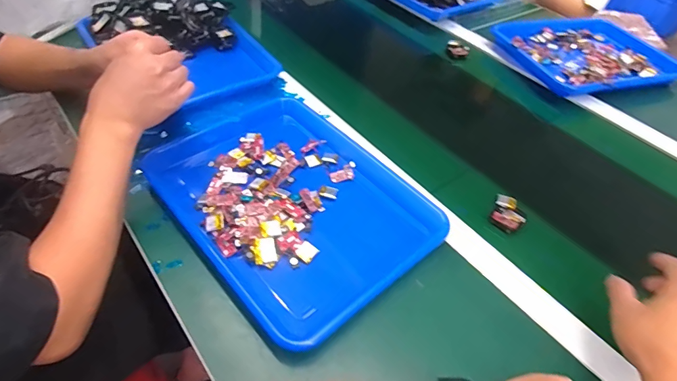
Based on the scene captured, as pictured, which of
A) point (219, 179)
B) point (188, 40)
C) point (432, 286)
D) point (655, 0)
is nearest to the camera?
point (432, 286)

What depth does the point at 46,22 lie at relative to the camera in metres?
0.701

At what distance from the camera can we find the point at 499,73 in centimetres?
81.9

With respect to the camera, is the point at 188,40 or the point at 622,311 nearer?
the point at 622,311

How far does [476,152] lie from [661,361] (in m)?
1.117

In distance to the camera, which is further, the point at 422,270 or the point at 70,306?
the point at 422,270

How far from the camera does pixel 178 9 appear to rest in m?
0.707

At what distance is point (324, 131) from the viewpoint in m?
0.625

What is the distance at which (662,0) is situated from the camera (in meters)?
2.097

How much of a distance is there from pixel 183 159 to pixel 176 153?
0.51 inches

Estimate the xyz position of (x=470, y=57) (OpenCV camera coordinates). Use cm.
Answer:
(26.6, -26.7, 83.0)

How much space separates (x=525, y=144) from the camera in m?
1.308

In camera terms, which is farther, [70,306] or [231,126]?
[231,126]

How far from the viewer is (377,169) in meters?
0.564

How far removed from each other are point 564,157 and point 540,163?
6.8cm

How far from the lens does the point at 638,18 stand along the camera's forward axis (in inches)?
77.81

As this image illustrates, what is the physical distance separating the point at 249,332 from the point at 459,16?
0.784 m

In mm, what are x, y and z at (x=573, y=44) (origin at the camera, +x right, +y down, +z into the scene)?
(478, -298, 841)

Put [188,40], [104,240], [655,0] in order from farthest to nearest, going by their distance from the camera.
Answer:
[655,0]
[188,40]
[104,240]

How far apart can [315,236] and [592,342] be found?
313mm

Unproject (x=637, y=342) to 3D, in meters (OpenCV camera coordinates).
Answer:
(0.242, 0.123, 0.335)

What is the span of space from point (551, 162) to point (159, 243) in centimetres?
117.8

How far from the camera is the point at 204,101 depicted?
0.610m
